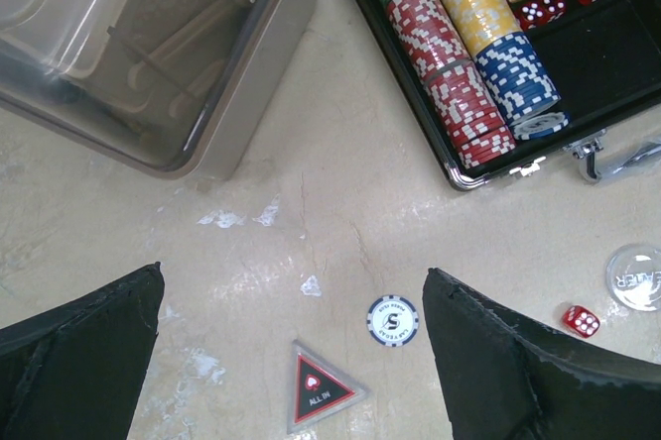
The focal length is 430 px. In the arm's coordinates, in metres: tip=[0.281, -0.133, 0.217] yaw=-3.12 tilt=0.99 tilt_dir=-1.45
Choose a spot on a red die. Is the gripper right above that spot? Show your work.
Red die: at (580, 320)
Going straight down, the gripper lands at: (338, 271)
Offset right in the picture ~ 0.178 m
Offset up in the picture ~ -0.034 m
Picture right, in the arm's axes = (cos(yaw), sin(yaw)) = (cos(-3.12), sin(-3.12)) = (-1.000, -0.022)
Picture up, in the arm's axes = (-sin(yaw), cos(yaw)) = (0.022, -1.000)
Move = offset right * picture right + offset up * picture up = 0.178 * (-1.000, -0.022) + (-0.034) * (0.022, -1.000) = (-0.179, 0.030) m
Target = tip + move = (0.281, -0.133) + (-0.179, 0.030) = (0.102, -0.103) m
Length of the move = sqrt((-0.179)**2 + 0.030**2) = 0.181 m
Lined up (within 0.02 m)? 0.181 >= 0.02, so no
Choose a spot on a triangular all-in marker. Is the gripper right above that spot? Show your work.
Triangular all-in marker: at (329, 390)
Going straight down, the gripper lands at: (338, 271)
Offset right in the picture ~ -0.007 m
Offset up in the picture ~ -0.093 m
Picture right, in the arm's axes = (cos(yaw), sin(yaw)) = (cos(-3.12), sin(-3.12)) = (-1.000, -0.022)
Picture up, in the arm's axes = (-sin(yaw), cos(yaw)) = (0.022, -1.000)
Move = offset right * picture right + offset up * picture up = -0.007 * (-1.000, -0.022) + (-0.093) * (0.022, -1.000) = (0.005, 0.093) m
Target = tip + move = (0.281, -0.133) + (0.005, 0.093) = (0.286, -0.040) m
Length of the move = sqrt(0.005**2 + 0.093**2) = 0.093 m
Lined up (within 0.02 m)? 0.093 >= 0.02, so no
